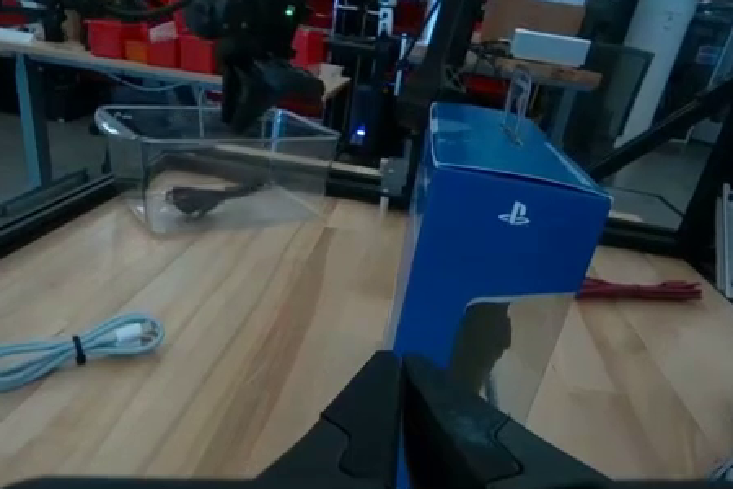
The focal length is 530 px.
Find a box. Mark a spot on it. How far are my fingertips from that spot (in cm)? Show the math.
Where the fingertips would meet: at (407, 382), depth ≈ 11.0 cm
Box: at (189, 165), depth ≈ 53.3 cm
Ahead = object depth − fingertip depth = 53.3 − 11.0 = 42.3 cm
Right of the fingertips ≈ -18.1 cm
Down from the fingertips ≈ -14.6 cm
Total distance = √(ahead² + right² + down²) = √(42.3² + (-18.1)² + (-14.6)²) = 48.3 cm
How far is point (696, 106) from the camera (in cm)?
63.8
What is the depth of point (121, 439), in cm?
29.7
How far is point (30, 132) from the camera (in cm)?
273.9
